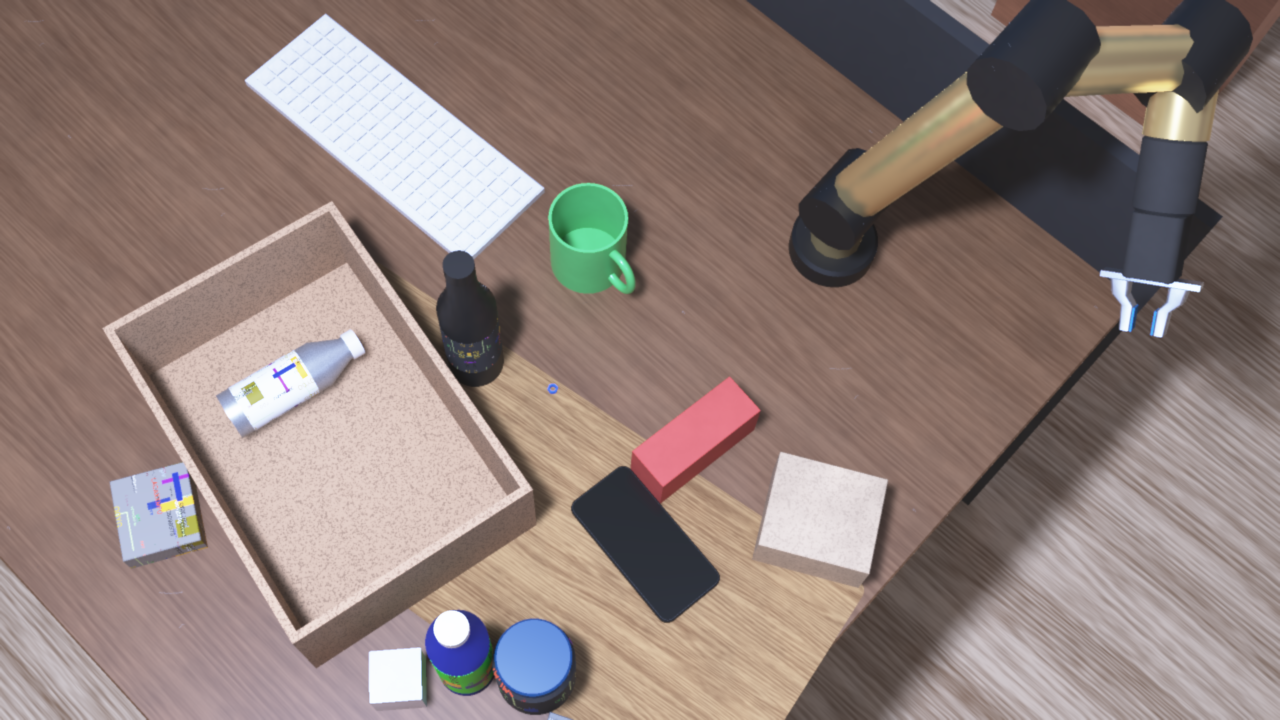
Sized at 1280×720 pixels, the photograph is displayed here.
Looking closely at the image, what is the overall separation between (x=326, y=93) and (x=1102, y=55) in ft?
2.916

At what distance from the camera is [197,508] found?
138.9 cm

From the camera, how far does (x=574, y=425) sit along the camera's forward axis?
4.779 ft

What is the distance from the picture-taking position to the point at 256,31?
1640 millimetres

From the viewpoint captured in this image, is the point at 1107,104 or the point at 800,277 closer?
the point at 800,277

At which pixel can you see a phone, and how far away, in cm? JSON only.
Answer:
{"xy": [645, 544], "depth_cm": 140.0}

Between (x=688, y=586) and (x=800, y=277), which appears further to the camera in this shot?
(x=800, y=277)

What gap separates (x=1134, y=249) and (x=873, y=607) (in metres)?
1.065

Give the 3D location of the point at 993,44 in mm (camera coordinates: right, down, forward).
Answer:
(282, -252, 1086)

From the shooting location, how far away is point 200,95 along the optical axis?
1.602m

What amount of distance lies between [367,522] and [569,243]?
38.5cm

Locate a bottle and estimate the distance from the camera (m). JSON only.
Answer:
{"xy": [469, 323], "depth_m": 1.332}

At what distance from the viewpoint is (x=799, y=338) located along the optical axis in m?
1.508

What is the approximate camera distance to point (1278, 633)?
85.73 inches

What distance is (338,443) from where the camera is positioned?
56.51 inches

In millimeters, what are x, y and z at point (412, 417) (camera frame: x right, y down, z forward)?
(-242, 61, 1450)

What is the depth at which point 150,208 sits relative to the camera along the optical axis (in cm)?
154.0

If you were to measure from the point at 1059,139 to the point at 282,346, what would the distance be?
0.862 meters
